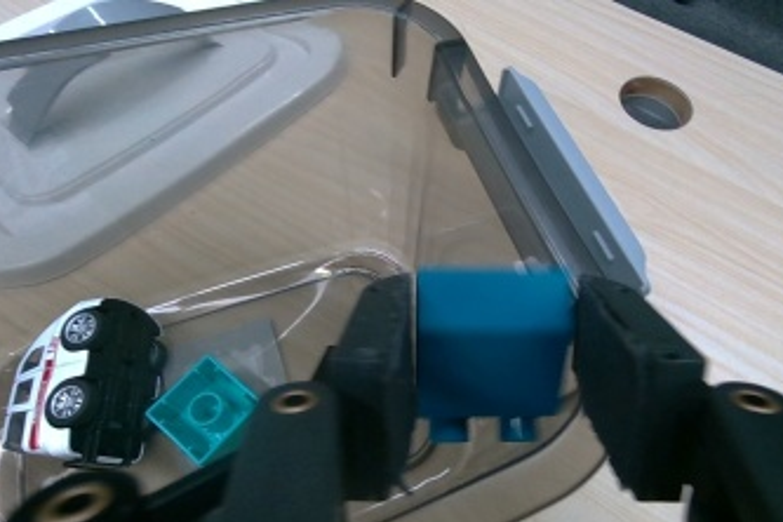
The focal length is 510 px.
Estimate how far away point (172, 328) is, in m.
0.240
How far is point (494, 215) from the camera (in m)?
0.154
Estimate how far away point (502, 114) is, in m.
0.152
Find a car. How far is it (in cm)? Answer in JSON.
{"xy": [90, 372], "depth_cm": 18.5}
